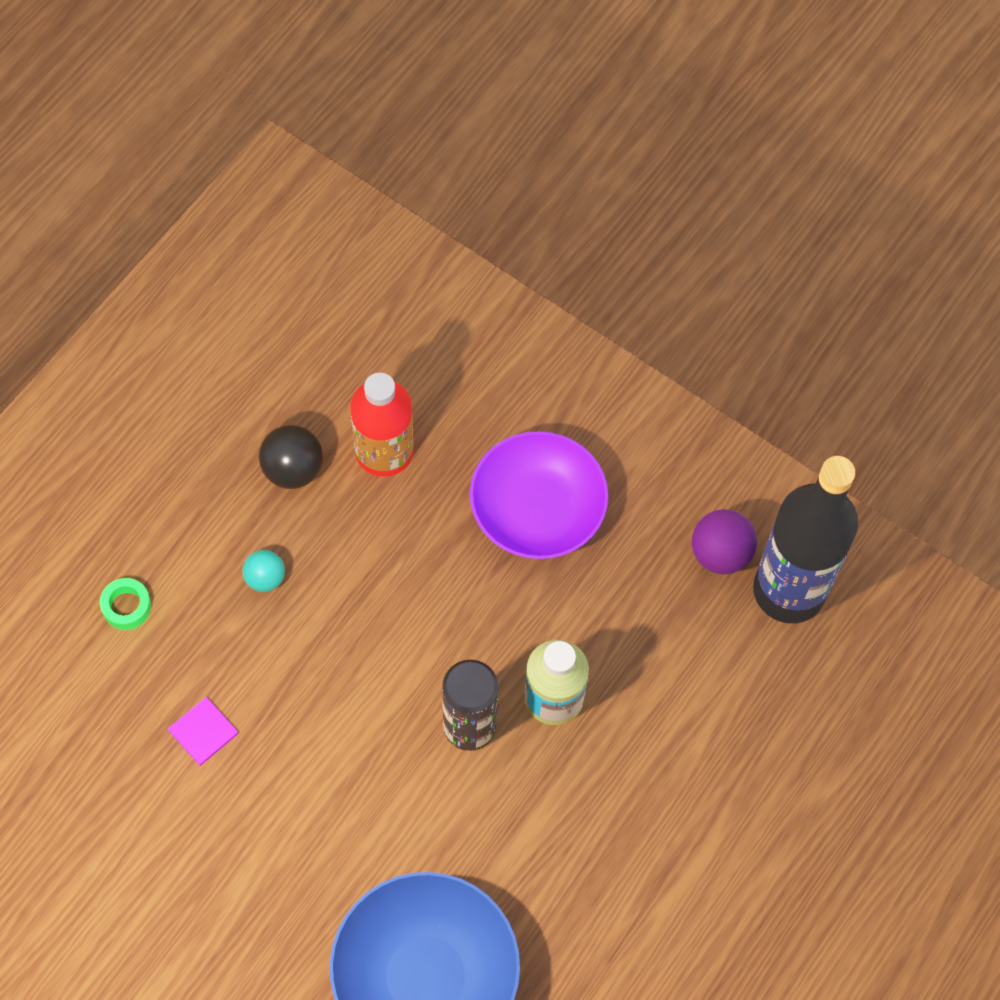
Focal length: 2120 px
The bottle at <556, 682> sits 203 cm from the camera.
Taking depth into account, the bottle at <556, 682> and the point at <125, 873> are 46 cm apart.
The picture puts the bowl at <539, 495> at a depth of 222 cm.
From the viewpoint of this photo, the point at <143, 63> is 326 cm away.
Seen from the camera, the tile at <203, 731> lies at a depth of 211 cm.
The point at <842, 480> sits 191 cm from the camera.
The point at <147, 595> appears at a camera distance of 215 cm.
